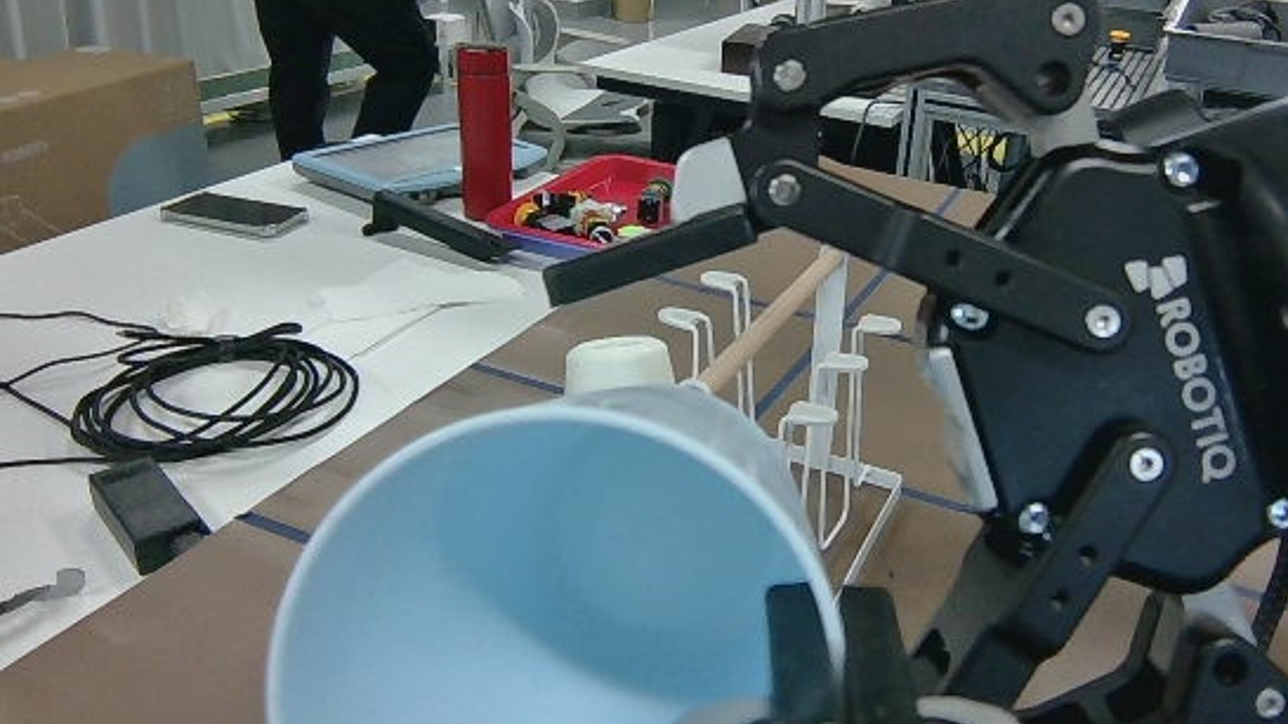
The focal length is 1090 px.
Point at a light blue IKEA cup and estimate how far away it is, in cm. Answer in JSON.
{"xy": [543, 581], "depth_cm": 20.2}
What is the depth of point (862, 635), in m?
0.141
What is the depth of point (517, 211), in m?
1.351
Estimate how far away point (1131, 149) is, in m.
0.190
